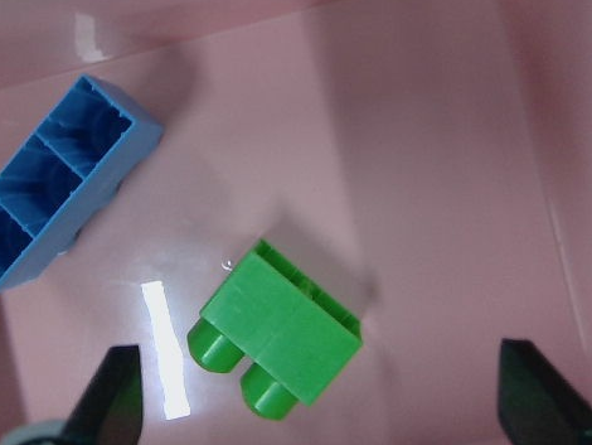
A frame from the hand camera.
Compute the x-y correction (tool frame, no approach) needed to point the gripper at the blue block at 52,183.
Move 12 cm to the left and 3 cm up.

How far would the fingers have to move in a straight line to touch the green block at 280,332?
About 10 cm straight-line.

